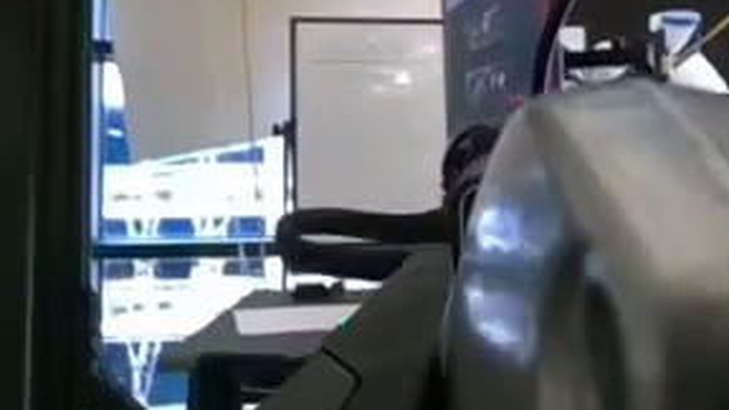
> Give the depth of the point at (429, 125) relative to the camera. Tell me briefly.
The camera sees the point at (429, 125) at a depth of 309 centimeters.
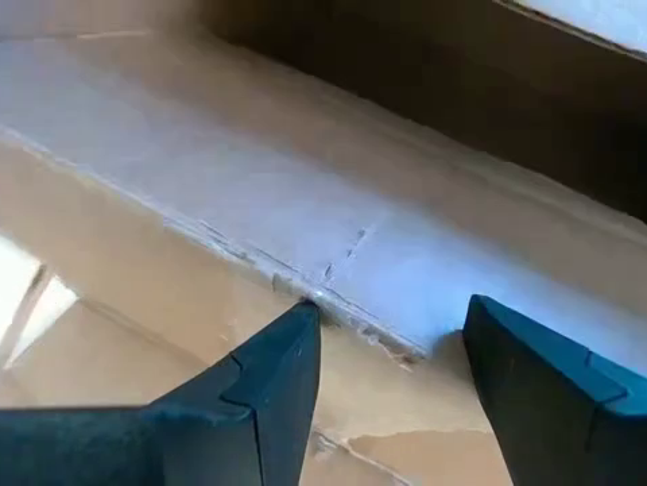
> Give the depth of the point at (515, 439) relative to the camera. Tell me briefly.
The camera sees the point at (515, 439) at a depth of 8 centimeters.
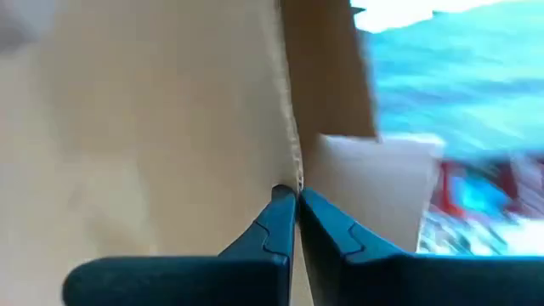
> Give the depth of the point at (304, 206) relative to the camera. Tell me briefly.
The camera sees the point at (304, 206) at a depth of 9 centimeters.
